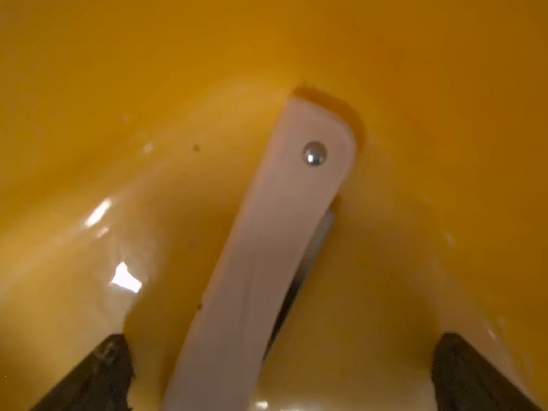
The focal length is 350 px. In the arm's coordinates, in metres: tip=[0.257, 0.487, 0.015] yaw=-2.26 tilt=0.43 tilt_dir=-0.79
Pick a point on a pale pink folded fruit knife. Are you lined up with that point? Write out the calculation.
Pale pink folded fruit knife: at (259, 278)
Spot straight below the gripper: (275, 350)
Offset right in the image ≈ -0.005 m
Offset up in the image ≈ 0.020 m
Image right, in the arm's axes = (cos(yaw), sin(yaw)) = (cos(-2.26), sin(-2.26)) = (-0.636, -0.772)
Image up, in the arm's axes = (-sin(yaw), cos(yaw)) = (0.772, -0.636)
Move = offset right × image right + offset up × image up = -0.005 × (-0.636, -0.772) + 0.020 × (0.772, -0.636) = (0.019, -0.009) m
Target = tip + move = (0.257, 0.487) + (0.019, -0.009) = (0.276, 0.478) m
Distance to move = √(0.019² + (-0.009)²) = 0.021 m
Lined up (within 0.02 m)? 0.021 ≥ 0.02, so no
